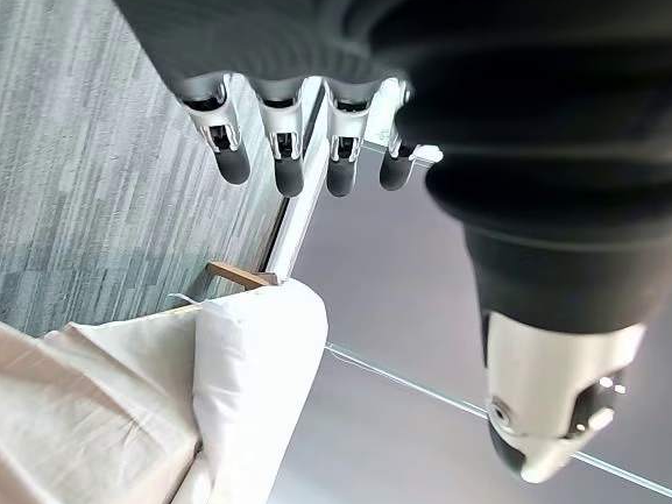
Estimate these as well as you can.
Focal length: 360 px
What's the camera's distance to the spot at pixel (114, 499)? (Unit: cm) 35
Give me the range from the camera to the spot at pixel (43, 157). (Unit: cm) 73
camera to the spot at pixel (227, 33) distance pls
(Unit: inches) 3
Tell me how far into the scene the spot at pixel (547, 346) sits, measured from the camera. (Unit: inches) 3
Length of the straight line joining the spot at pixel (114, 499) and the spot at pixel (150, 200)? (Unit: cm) 88
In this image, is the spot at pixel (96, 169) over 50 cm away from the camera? Yes
